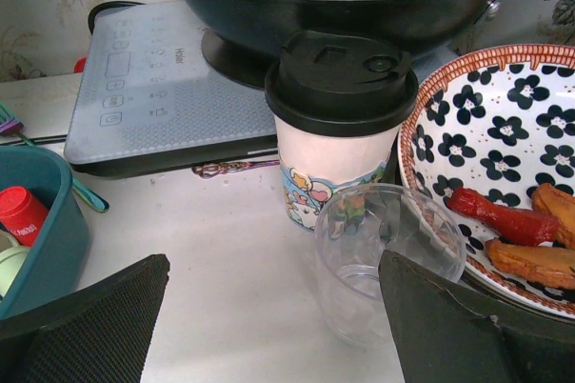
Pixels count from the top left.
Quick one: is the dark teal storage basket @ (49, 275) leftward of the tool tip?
Yep.
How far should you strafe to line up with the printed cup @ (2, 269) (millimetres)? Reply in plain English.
The arm's lateral step to align the jaws with the printed cup @ (2, 269) is 165 millimetres to the left.
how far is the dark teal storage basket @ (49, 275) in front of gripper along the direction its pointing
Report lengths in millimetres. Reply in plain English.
The along-axis distance from the fingertips to the dark teal storage basket @ (49, 275) works out to 32 millimetres.
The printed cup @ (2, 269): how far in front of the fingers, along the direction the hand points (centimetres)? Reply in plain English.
The printed cup @ (2, 269) lies ahead of the gripper tips, along the gripper axis, by 4 centimetres.
